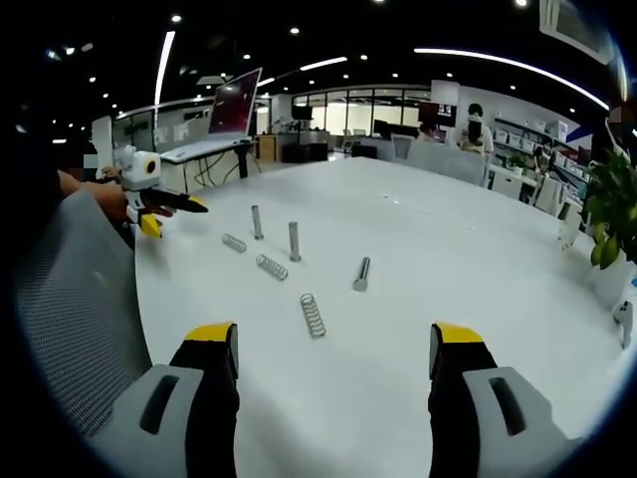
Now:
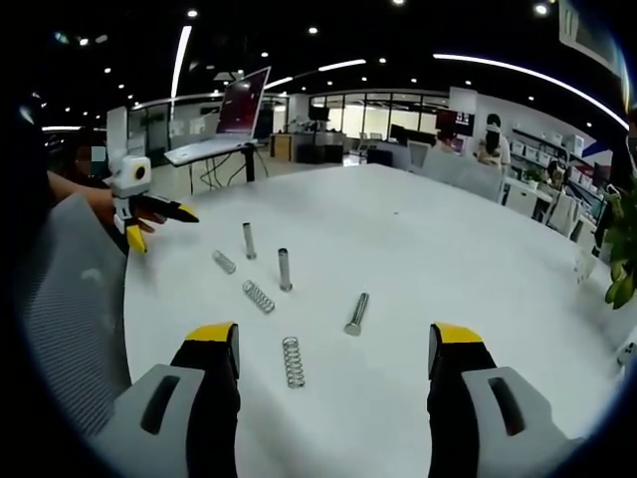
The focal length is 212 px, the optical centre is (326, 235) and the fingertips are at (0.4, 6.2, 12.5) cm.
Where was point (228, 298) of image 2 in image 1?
[241, 273]
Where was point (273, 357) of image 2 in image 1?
[291, 316]
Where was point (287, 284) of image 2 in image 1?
[296, 255]
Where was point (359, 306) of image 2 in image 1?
[365, 266]
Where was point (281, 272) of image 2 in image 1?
[291, 245]
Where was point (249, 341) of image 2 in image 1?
[265, 310]
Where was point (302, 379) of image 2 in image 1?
[322, 329]
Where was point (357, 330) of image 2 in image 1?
[364, 285]
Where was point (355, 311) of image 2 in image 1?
[361, 270]
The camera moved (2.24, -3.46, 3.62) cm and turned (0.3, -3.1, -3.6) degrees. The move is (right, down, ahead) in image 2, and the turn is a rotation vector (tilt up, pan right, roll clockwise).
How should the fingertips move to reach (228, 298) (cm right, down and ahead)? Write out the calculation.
In image 1: (241, 273)
Lens distortion: too large to triangulate
Depth by eye ≈ 23.7 cm
Right of the camera ≈ -12.3 cm
Down from the camera ≈ 7.9 cm
From the fingertips = (right, down, depth) - fingertips = (-12.3, 7.9, 23.7) - (0.4, 6.2, 12.5) = (-12.7, 1.7, 11.2) cm
Is that point where the fingertips would close? no
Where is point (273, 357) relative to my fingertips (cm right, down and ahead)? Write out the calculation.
In image 1: (291, 316)
Lens distortion: too large to triangulate
Depth by eye ≈ 17.5 cm
Right of the camera ≈ -5.1 cm
Down from the camera ≈ 11.7 cm
From the fingertips = (right, down, depth) - fingertips = (-5.1, 11.7, 17.5) - (0.4, 6.2, 12.5) = (-5.5, 5.5, 5.0) cm
Is that point where the fingertips would close? no
